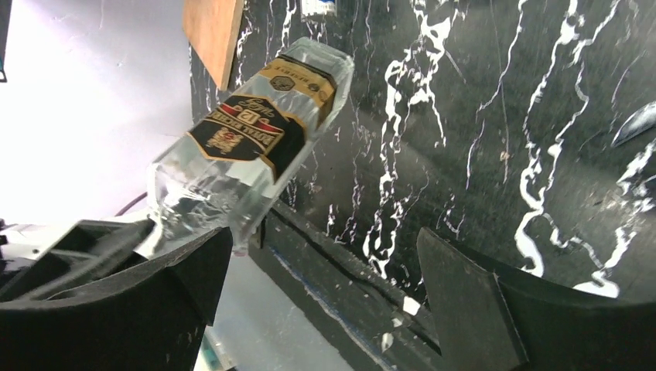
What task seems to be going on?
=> The gripper seems to be picking up or placing a clear bottle.
What distance separates the spot near (340, 270) from the camera? Roughly is fine.
=> Roughly 0.42 m from the viewpoint.
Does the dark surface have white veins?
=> Yes, white marble-like veins.
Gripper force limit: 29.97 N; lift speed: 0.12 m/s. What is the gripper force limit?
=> 29.97 N
Is distance camera to the black-and-gold label near (240, 131) smaller than 0.1 m? Write 1 for yes and 0 for no.
=> 0
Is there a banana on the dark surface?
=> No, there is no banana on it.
